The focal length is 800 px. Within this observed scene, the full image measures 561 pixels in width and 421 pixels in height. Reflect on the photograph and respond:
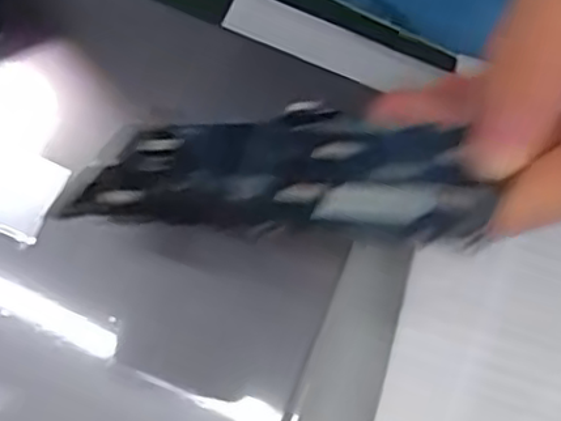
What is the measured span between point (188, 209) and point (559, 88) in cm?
9.6

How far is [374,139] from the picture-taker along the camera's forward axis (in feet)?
0.68

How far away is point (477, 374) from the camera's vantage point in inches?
9.83

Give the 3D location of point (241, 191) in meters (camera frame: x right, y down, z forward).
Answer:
(-0.010, -0.005, 0.208)

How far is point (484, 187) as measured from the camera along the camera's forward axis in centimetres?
17.6

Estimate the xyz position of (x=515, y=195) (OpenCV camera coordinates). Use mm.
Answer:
(51, -3, 173)

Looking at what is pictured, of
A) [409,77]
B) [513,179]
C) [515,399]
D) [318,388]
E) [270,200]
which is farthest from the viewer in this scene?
[409,77]

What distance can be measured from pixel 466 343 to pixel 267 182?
89 mm

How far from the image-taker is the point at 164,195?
0.714ft

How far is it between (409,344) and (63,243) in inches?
4.84

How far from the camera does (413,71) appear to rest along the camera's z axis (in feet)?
1.02

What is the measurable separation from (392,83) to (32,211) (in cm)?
14.3

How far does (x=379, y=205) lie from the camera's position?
18.6 centimetres

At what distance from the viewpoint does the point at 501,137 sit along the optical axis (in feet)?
0.59

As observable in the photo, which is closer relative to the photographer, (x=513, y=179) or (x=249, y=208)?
(x=513, y=179)

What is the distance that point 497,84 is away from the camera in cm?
18.2

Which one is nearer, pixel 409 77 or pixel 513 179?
pixel 513 179

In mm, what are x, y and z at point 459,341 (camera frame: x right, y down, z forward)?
(55, 40, 250)

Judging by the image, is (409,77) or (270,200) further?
(409,77)

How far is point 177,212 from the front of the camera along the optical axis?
21.2 cm

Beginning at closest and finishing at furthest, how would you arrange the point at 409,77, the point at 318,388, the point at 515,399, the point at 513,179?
the point at 513,179
the point at 515,399
the point at 318,388
the point at 409,77
